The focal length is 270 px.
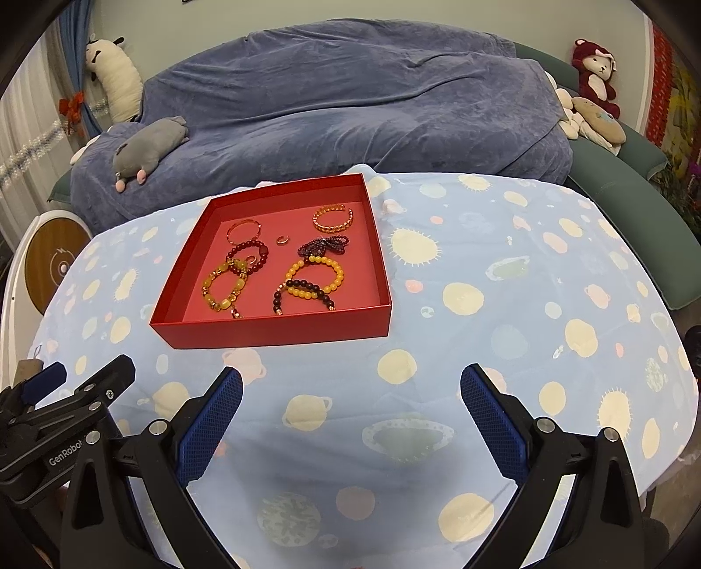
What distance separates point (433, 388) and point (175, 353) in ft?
0.897

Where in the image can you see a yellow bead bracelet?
(226, 287)

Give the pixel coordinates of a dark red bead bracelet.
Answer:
(250, 256)

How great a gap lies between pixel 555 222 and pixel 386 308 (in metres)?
0.379

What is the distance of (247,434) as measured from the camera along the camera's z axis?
0.203 m

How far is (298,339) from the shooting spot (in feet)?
0.817

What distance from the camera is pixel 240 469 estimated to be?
0.182m

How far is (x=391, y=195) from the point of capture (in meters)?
0.396

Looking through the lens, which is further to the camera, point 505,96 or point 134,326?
point 505,96

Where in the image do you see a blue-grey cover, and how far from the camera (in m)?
(351, 105), 0.984 m

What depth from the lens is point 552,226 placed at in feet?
1.159

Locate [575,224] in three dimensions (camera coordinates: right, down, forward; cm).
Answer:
(41.0, -12.9, 35.9)

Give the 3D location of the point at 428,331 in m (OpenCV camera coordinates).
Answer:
(0.075, 0.036, 0.257)

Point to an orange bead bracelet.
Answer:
(318, 278)

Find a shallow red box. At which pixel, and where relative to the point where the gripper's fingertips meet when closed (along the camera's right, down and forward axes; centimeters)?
(281, 335), offset (-6.6, 0.1, 11.3)

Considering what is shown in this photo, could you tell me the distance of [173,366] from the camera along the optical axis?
0.246 metres

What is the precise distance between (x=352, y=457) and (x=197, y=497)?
149 mm

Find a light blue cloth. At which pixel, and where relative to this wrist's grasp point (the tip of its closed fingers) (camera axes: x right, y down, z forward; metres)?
(504, 307), offset (0.166, -0.023, 0.136)

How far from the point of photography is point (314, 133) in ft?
2.621

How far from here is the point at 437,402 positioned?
0.695ft

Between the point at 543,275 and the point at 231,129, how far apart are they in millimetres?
1325

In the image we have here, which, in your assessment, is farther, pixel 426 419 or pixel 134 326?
pixel 134 326

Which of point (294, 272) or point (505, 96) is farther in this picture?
point (505, 96)
